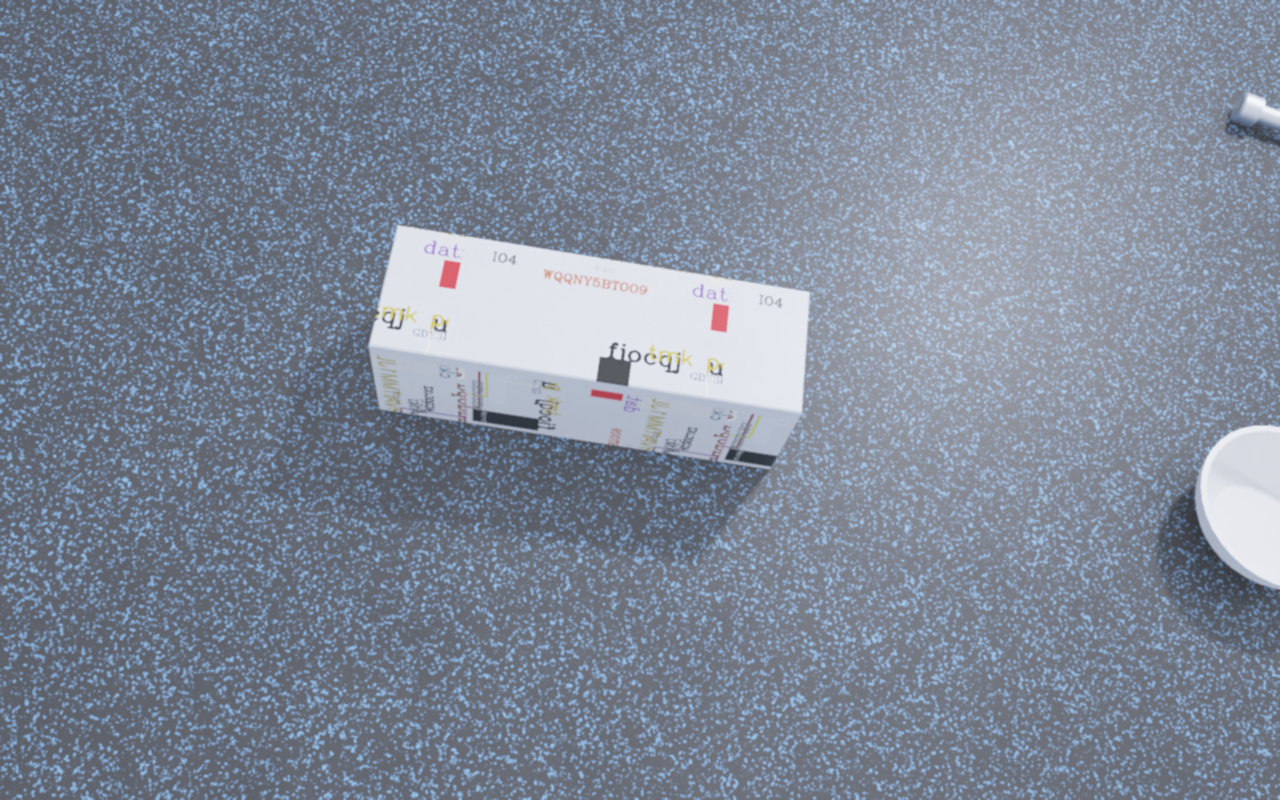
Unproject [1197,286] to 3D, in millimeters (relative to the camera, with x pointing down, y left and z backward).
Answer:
(-65, -321, -715)

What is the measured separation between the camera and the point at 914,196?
0.72 meters

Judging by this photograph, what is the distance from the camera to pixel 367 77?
2.327 feet

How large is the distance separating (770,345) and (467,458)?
161 mm

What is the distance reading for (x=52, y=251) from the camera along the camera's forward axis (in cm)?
64.0

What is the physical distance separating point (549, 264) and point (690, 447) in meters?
0.12

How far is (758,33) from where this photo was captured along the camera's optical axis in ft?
2.48

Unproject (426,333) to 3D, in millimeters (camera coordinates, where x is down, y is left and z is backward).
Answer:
(-30, 97, -566)

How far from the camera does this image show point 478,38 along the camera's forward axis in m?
0.73

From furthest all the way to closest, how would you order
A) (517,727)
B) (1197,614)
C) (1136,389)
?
(1136,389), (1197,614), (517,727)

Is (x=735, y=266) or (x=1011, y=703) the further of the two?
(x=735, y=266)

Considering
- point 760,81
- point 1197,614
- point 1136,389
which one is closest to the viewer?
point 1197,614

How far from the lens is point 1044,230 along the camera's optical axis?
0.72 m

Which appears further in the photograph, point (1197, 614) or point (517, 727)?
point (1197, 614)

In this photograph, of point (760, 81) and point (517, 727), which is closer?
point (517, 727)

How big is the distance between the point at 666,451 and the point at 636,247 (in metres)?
0.12

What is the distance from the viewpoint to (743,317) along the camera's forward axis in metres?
0.59

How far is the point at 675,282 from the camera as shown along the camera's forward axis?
59.3 cm

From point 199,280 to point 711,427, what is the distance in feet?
0.91

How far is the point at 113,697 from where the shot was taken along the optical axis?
552mm

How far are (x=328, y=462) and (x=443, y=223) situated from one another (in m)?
0.15

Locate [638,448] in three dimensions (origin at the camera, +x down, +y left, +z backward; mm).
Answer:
(25, 1, -630)
